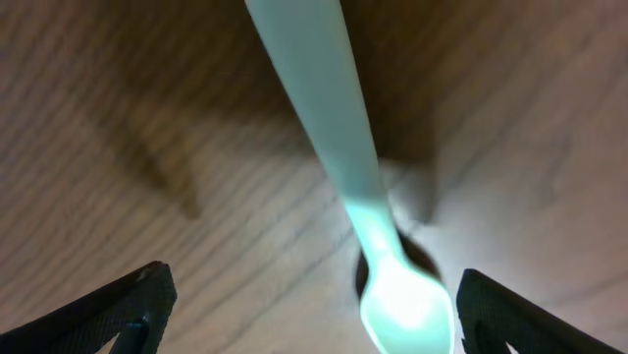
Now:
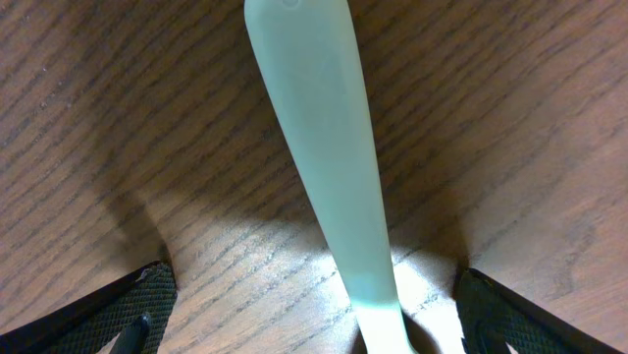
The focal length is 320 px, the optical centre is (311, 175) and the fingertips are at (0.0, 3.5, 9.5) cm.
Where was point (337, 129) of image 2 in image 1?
[323, 63]
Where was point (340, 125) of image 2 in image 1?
[325, 59]
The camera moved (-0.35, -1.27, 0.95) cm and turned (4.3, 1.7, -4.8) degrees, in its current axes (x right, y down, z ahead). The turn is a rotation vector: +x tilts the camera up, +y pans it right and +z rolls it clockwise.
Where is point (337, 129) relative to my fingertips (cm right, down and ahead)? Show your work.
Match in image 1: (323, 63)
Lens distortion: small
Without the rotation = (323, 63) rotated by (-4.3, -1.7, 4.8) degrees = (321, 90)
Shift in y = 90 - 129 = -39 px
Pixels from centre = 90 - 175 = -85 px
Depth = (focal length · move down - pixels from centre · move ahead) / shift = (320 · (-1.27) - (-85) · 0.95) / (-39) = (-406.4 - (-80.75)) / (-39) = -325.65 / (-39) = 8.3 cm
Right of the camera = (x - centre x) · depth / focal length = (337 - 311) · 8.3 / 320 = 0.7 cm
Down from the camera = (y - centre y) · depth / focal length = (129 - 175) · 8.3 / 320 = -1.2 cm
From the fingertips = (right, down, depth) - fingertips = (0.7, -1.2, 8.3) - (0.0, 3.5, 9.5) = (0.7, -4.7, -1.2) cm
Is that point where the fingertips would close? no
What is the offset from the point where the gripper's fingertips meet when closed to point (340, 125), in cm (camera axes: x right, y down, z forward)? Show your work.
Match in image 1: (325, 59)
Lens distortion: small
Without the rotation = (325, 59) rotated by (-4.3, -1.7, 4.8) degrees = (324, 87)
Shift in y = 87 - 125 = -38 px
Pixels from centre = 87 - 175 = -88 px
Depth = (focal length · move down - pixels from centre · move ahead) / shift = (320 · (-1.27) - (-88) · 0.95) / (-38) = (-406.4 - (-83.6)) / (-38) = -322.8 / (-38) = 8.5 cm
Right of the camera = (x - centre x) · depth / focal length = (340 - 311) · 8.5 / 320 = 0.8 cm
Down from the camera = (y - centre y) · depth / focal length = (125 - 175) · 8.5 / 320 = -1.3 cm
From the fingertips = (right, down, depth) - fingertips = (0.8, -1.3, 8.5) - (0.0, 3.5, 9.5) = (0.8, -4.8, -1.0) cm
Is that point where the fingertips would close? no
